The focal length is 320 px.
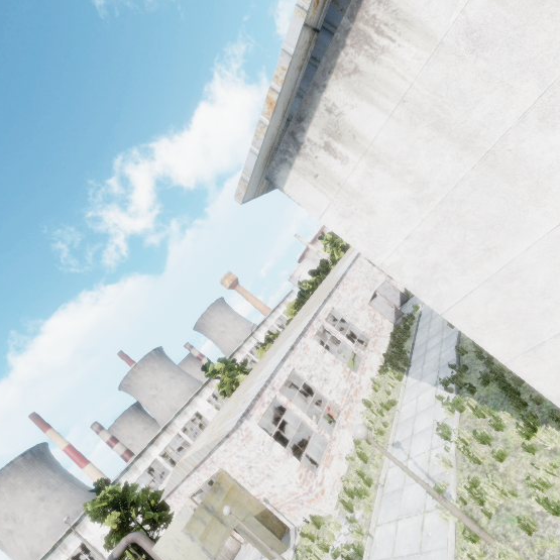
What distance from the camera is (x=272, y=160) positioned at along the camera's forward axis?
19.3 feet

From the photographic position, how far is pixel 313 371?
1645 cm

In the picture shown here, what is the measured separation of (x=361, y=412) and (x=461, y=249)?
12.4 metres

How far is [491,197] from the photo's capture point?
465cm

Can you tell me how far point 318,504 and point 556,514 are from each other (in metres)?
8.72

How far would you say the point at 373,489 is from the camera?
432 inches

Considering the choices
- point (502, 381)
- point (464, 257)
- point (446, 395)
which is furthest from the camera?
point (446, 395)

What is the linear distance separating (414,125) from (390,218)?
1378mm

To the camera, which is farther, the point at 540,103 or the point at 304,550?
the point at 304,550

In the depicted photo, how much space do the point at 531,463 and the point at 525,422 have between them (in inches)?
44.5

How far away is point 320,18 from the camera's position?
457cm

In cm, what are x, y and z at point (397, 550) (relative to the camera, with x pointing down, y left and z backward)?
(708, -306, -824)

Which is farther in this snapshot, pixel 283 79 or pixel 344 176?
pixel 344 176

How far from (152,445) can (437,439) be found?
134 feet

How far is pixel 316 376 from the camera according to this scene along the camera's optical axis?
53.5 feet

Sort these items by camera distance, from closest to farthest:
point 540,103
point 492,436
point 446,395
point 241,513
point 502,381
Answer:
point 540,103, point 492,436, point 502,381, point 446,395, point 241,513

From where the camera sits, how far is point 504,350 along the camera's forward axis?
5.47 metres

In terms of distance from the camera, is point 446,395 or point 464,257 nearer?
point 464,257

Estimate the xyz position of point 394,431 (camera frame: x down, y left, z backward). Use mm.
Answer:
(5915, -4447, -12432)

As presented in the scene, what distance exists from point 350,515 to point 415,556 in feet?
12.5

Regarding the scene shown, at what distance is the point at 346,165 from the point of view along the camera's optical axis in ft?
17.6

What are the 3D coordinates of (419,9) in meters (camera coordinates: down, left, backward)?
(-3.39, -1.75, -4.18)

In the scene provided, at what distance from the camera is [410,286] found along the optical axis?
573cm
